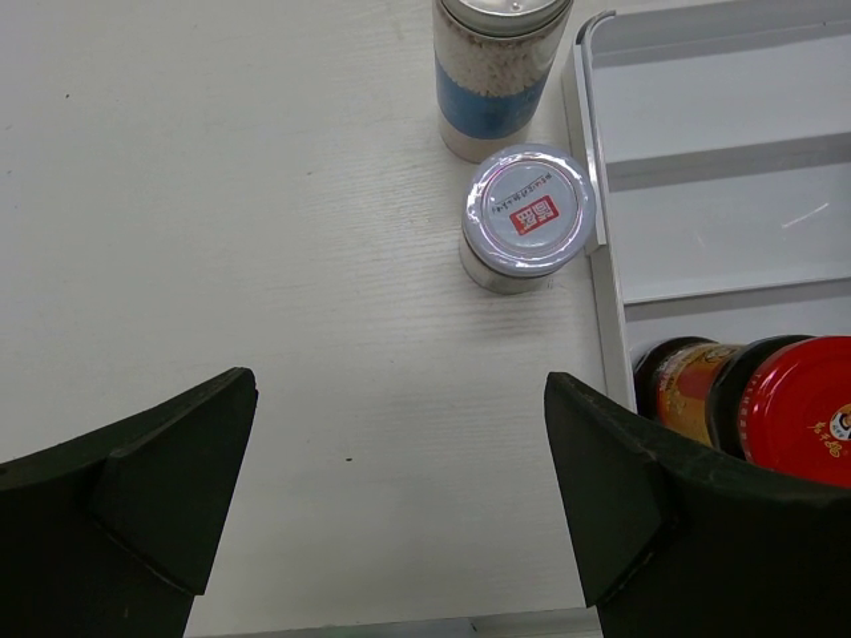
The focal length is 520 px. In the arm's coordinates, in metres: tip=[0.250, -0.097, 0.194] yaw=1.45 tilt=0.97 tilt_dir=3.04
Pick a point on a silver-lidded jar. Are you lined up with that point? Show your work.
Silver-lidded jar: pixel (495, 45)
Spot straight below the gripper: (417, 375)
Gap right in the picture ≈ 0.035 m
Gap up in the picture ≈ 0.131 m
Picture right, in the arm's axes = (cos(yaw), sin(yaw)) = (cos(1.45), sin(1.45)) = (0.121, 0.993)
Picture up, in the arm's axes = (-sin(yaw), cos(yaw)) = (-0.993, 0.121)
Move = gap right * picture right + gap up * picture up = 0.035 * (0.121, 0.993) + 0.131 * (-0.993, 0.121) = (-0.126, 0.051) m
Target = tip + move = (0.250, -0.097) + (-0.126, 0.051) = (0.124, -0.046) m
Length of the move = sqrt((-0.126)^2 + 0.051^2) = 0.136 m
Lined up (within 0.02 m)? 0.136 >= 0.02, so no
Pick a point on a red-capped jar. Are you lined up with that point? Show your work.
Red-capped jar: pixel (742, 399)
Spot straight below the gripper: (417, 375)
Gap right in the picture ≈ 0.125 m
Gap up in the picture ≈ -0.008 m
Picture right, in the arm's axes = (cos(yaw), sin(yaw)) = (cos(1.45), sin(1.45)) = (0.121, 0.993)
Picture up, in the arm's axes = (-sin(yaw), cos(yaw)) = (-0.993, 0.121)
Move = gap right * picture right + gap up * picture up = 0.125 * (0.121, 0.993) + (-0.008) * (-0.993, 0.121) = (0.023, 0.123) m
Target = tip + move = (0.250, -0.097) + (0.023, 0.123) = (0.273, 0.026) m
Length of the move = sqrt(0.023^2 + 0.123^2) = 0.125 m
Lined up (within 0.02 m)? 0.125 >= 0.02, so no
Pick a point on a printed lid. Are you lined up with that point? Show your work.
Printed lid: pixel (529, 212)
Spot straight below the gripper: (417, 375)
Gap right in the picture ≈ 0.055 m
Gap up in the picture ≈ 0.075 m
Picture right, in the arm's axes = (cos(yaw), sin(yaw)) = (cos(1.45), sin(1.45)) = (0.121, 0.993)
Picture up, in the arm's axes = (-sin(yaw), cos(yaw)) = (-0.993, 0.121)
Move = gap right * picture right + gap up * picture up = 0.055 * (0.121, 0.993) + 0.075 * (-0.993, 0.121) = (-0.068, 0.064) m
Target = tip + move = (0.250, -0.097) + (-0.068, 0.064) = (0.182, -0.033) m
Length of the move = sqrt((-0.068)^2 + 0.064^2) = 0.093 m
Lined up (within 0.02 m)? 0.093 >= 0.02, so no
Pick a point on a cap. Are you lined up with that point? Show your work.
Cap: pixel (795, 402)
Spot straight below the gripper: (417, 375)
Gap right in the picture ≈ 0.139 m
Gap up in the picture ≈ -0.008 m
Picture right, in the arm's axes = (cos(yaw), sin(yaw)) = (cos(1.45), sin(1.45)) = (0.121, 0.993)
Picture up, in the arm's axes = (-sin(yaw), cos(yaw)) = (-0.993, 0.121)
Move = gap right * picture right + gap up * picture up = 0.139 * (0.121, 0.993) + (-0.008) * (-0.993, 0.121) = (0.025, 0.137) m
Target = tip + move = (0.250, -0.097) + (0.025, 0.137) = (0.275, 0.040) m
Length of the move = sqrt(0.025^2 + 0.137^2) = 0.139 m
Lined up (within 0.02 m)? 0.139 >= 0.02, so no
